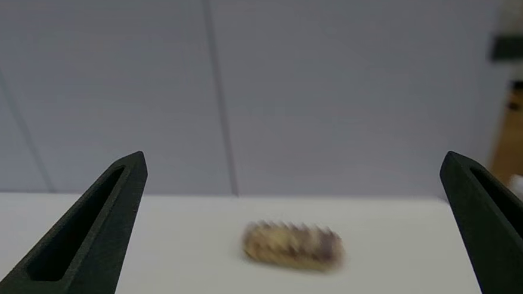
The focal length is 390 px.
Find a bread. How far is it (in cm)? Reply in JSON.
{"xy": [293, 246], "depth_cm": 55.9}
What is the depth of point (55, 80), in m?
0.666
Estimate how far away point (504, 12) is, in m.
0.499
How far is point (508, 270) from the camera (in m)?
0.090
